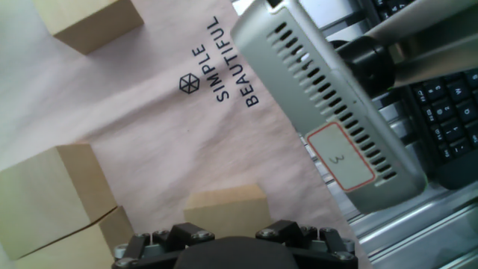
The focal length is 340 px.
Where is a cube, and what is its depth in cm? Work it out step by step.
Position in the image: (228, 211)
Opposite edges: (186, 221), (268, 208)
Size in pixels = √((268 - 186)² + (221 - 208)²) = 83 px
Physical size ≈ 5.8 cm
Depth = focal length × physical size / size in pixels = 340 × 5.8 / 83 = 23.8 cm
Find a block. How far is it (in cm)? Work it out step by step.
Position in the image: (57, 197)
Opposite edges: (29, 159), (64, 235)
Size in pixels = √((64 - 29)² + (235 - 159)²) = 84 px
Physical size ≈ 5.7 cm
Depth = focal length × physical size / size in pixels = 340 × 5.7 / 84 = 23.1 cm
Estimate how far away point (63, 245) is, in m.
0.23
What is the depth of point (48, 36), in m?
0.28
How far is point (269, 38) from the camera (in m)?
0.11
